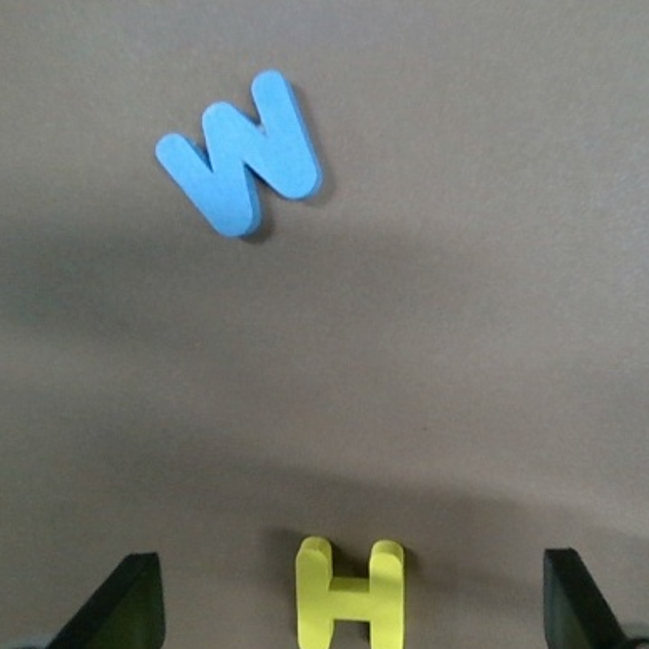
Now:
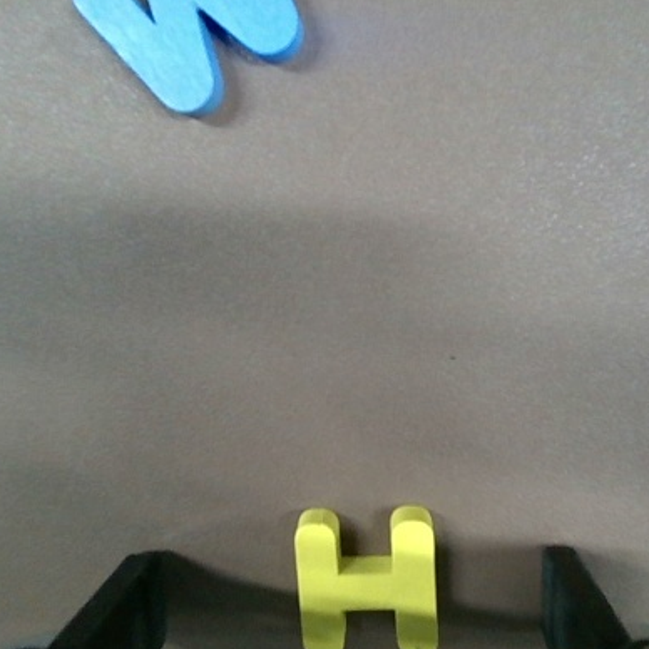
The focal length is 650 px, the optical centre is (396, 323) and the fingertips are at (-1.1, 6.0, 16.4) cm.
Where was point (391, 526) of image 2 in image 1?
[371, 554]
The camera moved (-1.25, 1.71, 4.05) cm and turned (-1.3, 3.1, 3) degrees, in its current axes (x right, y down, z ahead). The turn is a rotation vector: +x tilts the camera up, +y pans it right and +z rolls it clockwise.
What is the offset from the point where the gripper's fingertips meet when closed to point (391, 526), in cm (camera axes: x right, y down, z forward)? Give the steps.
Match in image 1: (371, 554)
Lens distortion: small
With the camera's turn undone = (371, 554) rotated by (1.3, -3.1, -3) degrees = (348, 540)
Parallax in x = 348 - 391 = -43 px
Pixels from centre = 348 - 396 = -48 px
Depth = (focal length × move right - pixels from centre × move ahead) / parallax = (650 × (-1.25) - (-48) × 4.05) / (-43) = (-812.5 - (-194.4)) / (-43) = -618.1 / (-43) = 14.4 cm
Right of the camera = (x - centre x) × depth / focal length = (391 - 396) × 14.4 / 650 = -0.1 cm
Down from the camera = (y - centre y) × depth / focal length = (526 - 323) × 14.4 / 650 = 4.5 cm
Offset = (right, down, depth) - fingertips = (-0.1, 4.5, 14.4) - (-1.1, 6.0, 16.4) = (1.0, -1.5, -2.0) cm
Between the fingers? maybe
